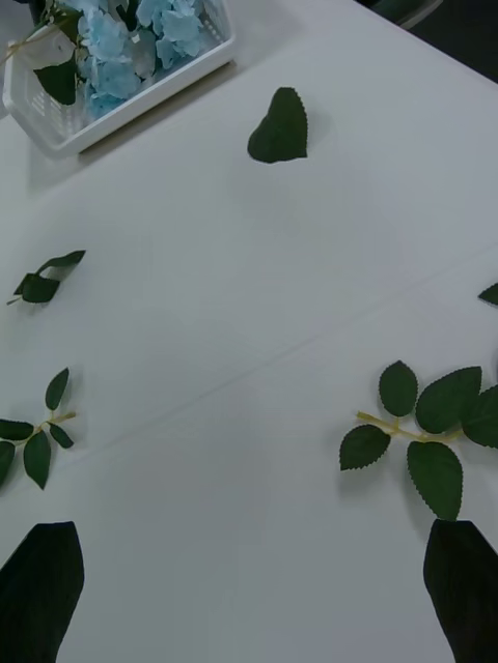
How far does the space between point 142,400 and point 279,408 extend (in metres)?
0.139

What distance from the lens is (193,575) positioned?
30.0 centimetres

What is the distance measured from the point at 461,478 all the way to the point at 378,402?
0.254 ft

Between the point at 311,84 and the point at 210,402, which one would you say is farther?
the point at 311,84

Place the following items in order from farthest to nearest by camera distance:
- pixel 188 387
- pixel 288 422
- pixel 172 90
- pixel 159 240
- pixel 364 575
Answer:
pixel 172 90
pixel 159 240
pixel 188 387
pixel 288 422
pixel 364 575

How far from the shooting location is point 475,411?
0.882 ft

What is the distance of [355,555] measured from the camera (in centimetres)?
26.8

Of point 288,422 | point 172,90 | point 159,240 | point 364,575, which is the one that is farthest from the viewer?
point 172,90

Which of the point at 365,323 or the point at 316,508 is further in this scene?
the point at 365,323

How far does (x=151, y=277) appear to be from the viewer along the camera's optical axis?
47.4 cm

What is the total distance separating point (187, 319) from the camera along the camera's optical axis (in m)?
0.422

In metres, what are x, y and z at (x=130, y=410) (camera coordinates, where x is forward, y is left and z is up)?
(0.394, 0.110, -0.075)

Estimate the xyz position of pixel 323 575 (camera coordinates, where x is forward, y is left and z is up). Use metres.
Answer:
(0.269, -0.053, -0.162)

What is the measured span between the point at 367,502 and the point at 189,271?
0.294 meters

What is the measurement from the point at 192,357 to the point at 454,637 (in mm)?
327

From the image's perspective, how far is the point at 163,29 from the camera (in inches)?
24.32

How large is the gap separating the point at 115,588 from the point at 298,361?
0.764 ft

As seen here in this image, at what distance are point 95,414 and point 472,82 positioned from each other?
0.529 meters

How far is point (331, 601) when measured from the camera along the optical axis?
0.261 m

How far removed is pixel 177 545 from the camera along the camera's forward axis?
0.314m

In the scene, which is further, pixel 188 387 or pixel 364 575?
pixel 188 387

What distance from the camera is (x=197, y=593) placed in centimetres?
29.3

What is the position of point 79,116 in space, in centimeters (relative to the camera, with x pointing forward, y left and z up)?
(73.5, 29.9, 39.4)
